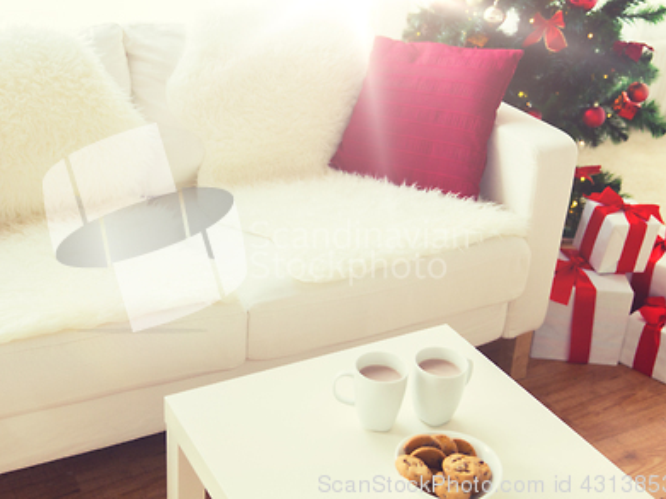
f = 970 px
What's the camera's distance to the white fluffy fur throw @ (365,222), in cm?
209.2cm
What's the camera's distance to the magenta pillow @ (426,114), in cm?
223.6cm
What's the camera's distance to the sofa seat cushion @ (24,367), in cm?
169.8cm
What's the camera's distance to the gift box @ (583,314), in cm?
229.0cm
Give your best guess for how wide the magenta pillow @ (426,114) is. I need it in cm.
43.2cm
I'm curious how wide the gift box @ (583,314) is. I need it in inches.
8.9in
